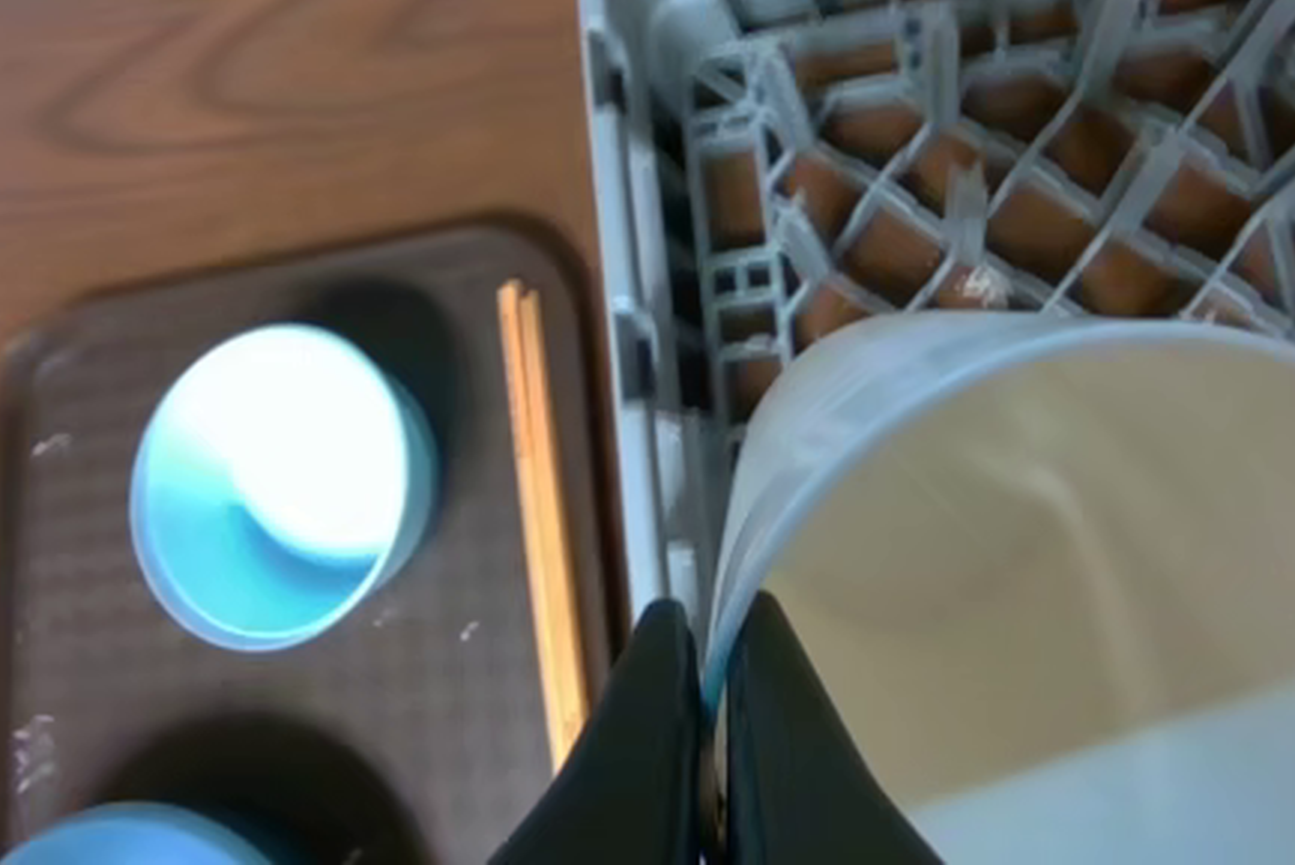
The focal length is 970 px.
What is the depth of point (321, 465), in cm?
41.8
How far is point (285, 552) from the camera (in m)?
0.413
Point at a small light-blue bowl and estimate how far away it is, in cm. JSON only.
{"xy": [285, 462], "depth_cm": 42.0}
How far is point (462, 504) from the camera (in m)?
0.400
